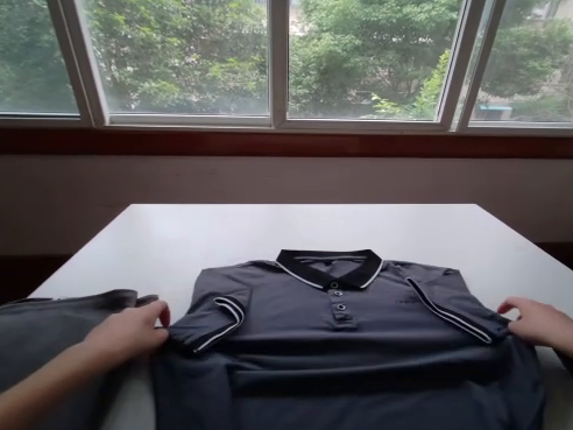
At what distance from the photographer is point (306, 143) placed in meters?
1.546

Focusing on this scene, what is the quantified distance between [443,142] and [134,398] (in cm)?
163.9

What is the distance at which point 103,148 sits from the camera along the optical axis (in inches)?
61.07

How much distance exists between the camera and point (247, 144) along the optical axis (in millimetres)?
1532

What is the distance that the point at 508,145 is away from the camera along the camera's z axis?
65.16 inches

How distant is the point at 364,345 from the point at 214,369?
181 mm

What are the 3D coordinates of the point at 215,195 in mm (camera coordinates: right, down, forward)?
(-298, -116, 1597)

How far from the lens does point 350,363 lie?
42.7cm

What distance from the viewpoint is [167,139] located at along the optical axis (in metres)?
1.518

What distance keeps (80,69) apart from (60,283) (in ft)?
3.733

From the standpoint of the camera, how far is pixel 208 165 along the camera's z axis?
5.197 ft

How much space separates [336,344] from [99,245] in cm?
52.3

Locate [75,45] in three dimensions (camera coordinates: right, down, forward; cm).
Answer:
(-70.8, -76.4, 126.2)

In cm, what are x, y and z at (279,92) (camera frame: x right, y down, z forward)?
(-2.2, -61.9, 136.6)

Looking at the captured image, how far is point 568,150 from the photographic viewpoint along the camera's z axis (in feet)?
5.501

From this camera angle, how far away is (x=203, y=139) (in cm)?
152.3
